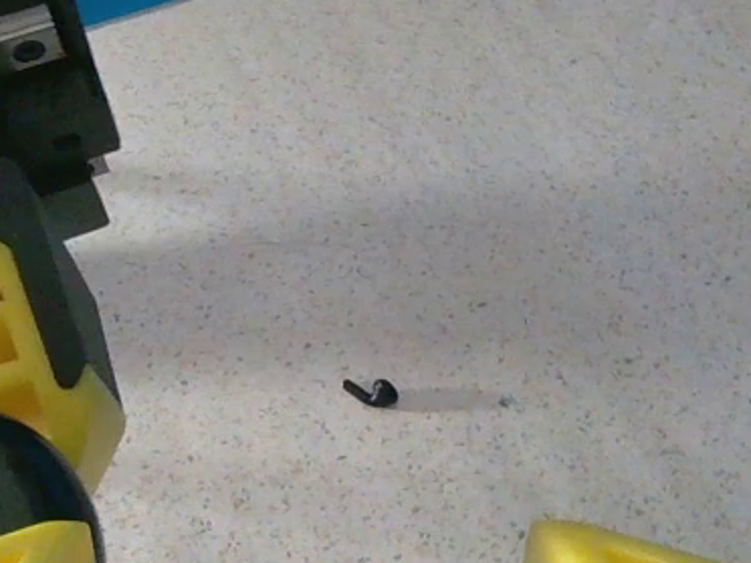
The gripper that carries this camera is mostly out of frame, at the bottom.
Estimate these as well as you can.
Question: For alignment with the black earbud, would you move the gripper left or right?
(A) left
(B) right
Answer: B

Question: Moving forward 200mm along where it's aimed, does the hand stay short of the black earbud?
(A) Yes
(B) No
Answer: A

